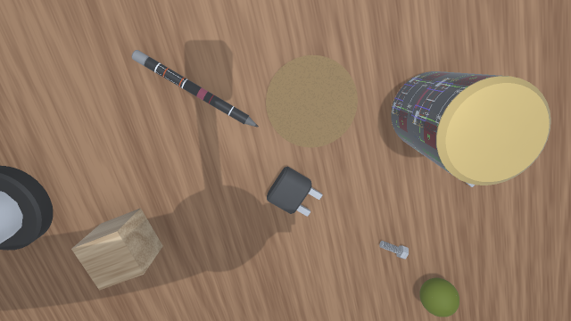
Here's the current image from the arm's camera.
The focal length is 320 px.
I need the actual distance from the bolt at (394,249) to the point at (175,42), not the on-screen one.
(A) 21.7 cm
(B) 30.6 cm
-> B
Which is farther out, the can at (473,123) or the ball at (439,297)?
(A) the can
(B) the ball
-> B
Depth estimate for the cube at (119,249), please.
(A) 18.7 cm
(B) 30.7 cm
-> B
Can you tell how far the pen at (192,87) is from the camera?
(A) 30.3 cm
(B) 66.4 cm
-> A
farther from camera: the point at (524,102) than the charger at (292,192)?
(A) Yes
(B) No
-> B
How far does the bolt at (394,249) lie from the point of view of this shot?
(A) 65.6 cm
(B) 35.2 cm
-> B
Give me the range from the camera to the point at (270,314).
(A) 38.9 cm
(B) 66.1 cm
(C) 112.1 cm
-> A
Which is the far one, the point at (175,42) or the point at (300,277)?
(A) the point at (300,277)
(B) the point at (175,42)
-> A
